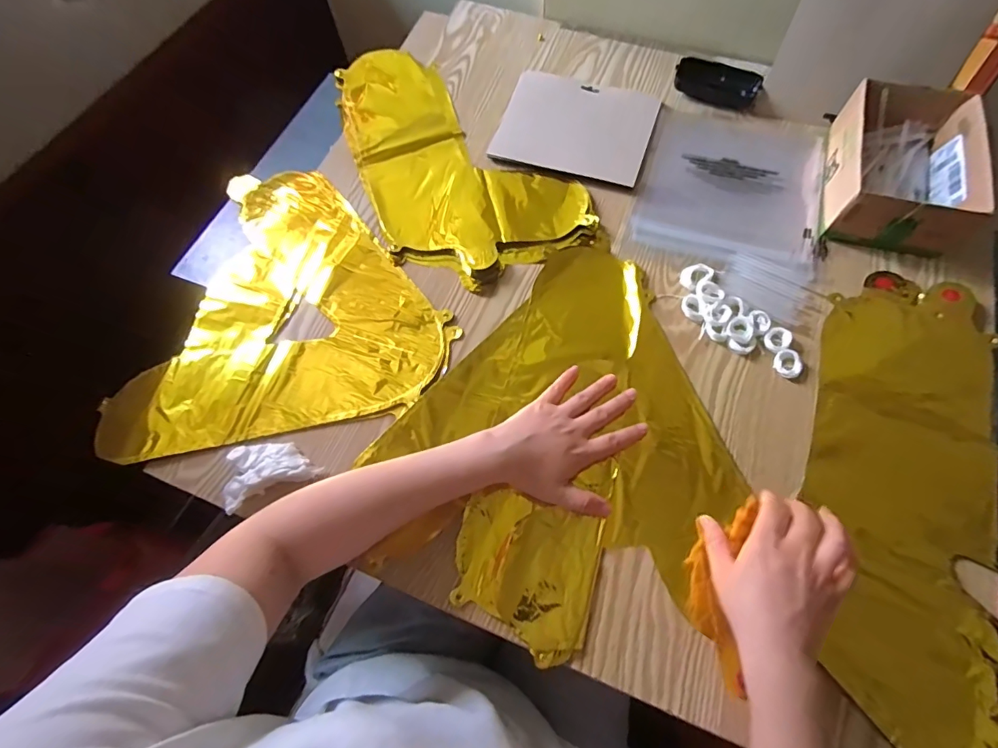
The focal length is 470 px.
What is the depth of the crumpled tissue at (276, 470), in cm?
45.0
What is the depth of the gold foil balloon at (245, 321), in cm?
55.0
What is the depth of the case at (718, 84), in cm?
63.7
